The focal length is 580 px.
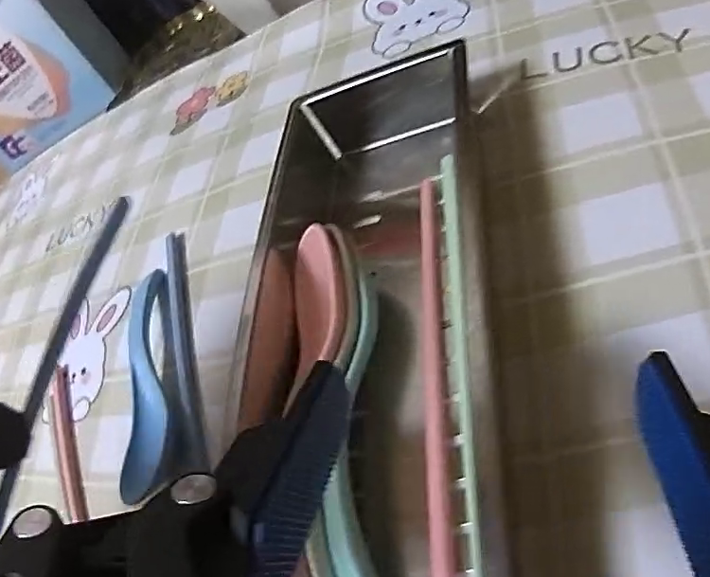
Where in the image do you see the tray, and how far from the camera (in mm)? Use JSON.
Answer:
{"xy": [390, 75], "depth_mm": 273}

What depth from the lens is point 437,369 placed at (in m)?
0.210

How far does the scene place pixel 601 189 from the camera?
8.63 inches

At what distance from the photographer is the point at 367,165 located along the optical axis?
301mm

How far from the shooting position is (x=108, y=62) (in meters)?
0.653

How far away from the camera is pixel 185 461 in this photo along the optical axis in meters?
0.248

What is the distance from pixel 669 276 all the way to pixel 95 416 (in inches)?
11.77

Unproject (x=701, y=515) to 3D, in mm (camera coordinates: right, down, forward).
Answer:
(48, 35, 70)

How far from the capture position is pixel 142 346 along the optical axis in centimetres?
28.4

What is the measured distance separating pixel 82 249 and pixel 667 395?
1.410ft

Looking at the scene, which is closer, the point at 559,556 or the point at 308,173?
the point at 559,556

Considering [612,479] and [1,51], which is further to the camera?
[1,51]

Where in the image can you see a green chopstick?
(462, 362)

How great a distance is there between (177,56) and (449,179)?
513mm

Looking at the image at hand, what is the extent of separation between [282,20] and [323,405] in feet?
1.433

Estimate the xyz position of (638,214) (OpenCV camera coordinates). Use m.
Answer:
(0.108, -0.028, 0.205)

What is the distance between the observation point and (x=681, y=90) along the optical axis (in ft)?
0.738

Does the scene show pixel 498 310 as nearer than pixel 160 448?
Yes

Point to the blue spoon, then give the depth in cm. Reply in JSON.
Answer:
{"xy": [151, 391], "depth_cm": 27.0}

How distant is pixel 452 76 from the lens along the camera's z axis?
242 millimetres
